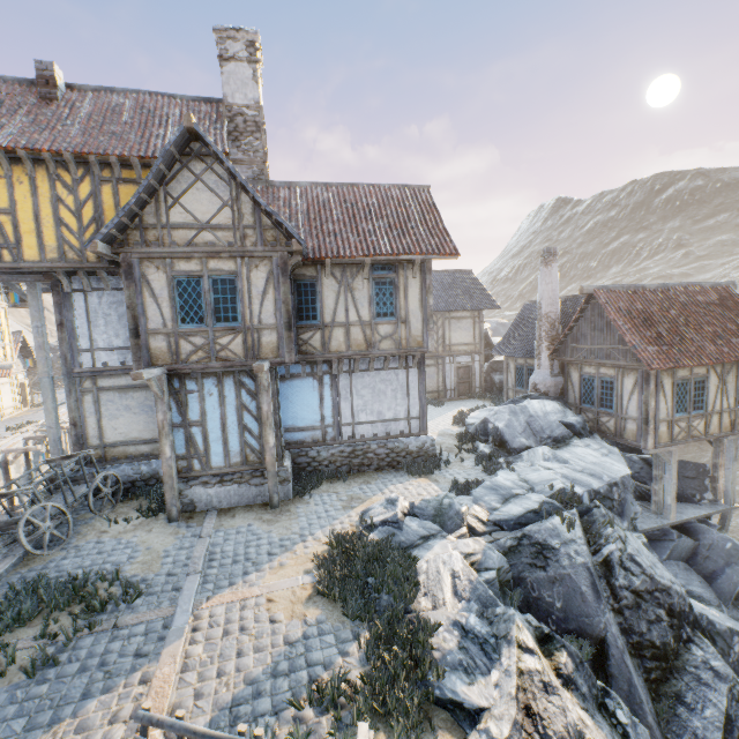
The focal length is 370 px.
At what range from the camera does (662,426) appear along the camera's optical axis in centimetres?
1334

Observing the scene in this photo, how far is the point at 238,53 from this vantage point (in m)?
12.2

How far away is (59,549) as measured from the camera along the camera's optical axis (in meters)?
8.69

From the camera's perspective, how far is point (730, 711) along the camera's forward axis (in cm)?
759

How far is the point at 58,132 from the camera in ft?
33.9

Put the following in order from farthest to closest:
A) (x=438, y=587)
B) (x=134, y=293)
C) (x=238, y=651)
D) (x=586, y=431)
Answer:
(x=586, y=431), (x=134, y=293), (x=438, y=587), (x=238, y=651)

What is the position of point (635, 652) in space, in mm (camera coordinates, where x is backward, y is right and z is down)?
(-7715, 5557, 5919)

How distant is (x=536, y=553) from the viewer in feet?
25.6

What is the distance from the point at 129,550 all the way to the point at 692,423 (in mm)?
18439

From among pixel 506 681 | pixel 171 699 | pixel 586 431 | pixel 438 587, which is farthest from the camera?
pixel 586 431

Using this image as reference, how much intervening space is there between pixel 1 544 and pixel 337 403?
8766 millimetres

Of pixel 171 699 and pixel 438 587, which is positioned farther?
pixel 438 587

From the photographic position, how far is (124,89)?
12094mm

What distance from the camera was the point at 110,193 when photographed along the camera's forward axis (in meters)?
10.5

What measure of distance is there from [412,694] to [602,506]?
783cm

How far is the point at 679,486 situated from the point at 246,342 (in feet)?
60.4

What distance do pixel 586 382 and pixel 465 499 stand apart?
9395mm

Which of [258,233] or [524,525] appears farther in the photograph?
[258,233]

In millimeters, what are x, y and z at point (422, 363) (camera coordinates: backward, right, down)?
(-12883, 1832, -221)

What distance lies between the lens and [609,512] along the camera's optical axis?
33.0ft

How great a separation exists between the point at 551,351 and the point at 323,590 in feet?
47.1

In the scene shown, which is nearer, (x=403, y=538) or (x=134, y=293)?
(x=403, y=538)

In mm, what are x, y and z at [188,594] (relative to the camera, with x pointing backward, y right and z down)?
(-6891, -3370, 4188)
